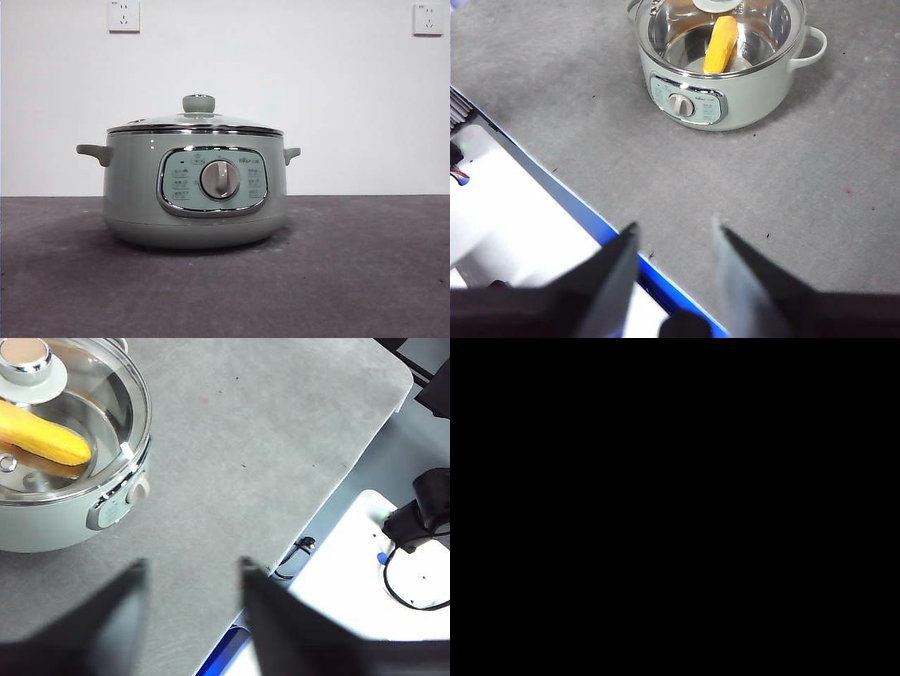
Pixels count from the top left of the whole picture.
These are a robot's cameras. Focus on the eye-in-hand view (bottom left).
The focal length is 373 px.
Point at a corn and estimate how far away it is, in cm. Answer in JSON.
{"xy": [32, 433], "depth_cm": 40.3}
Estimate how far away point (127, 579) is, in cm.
11.1
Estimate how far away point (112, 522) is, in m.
0.414
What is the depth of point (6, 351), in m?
0.323
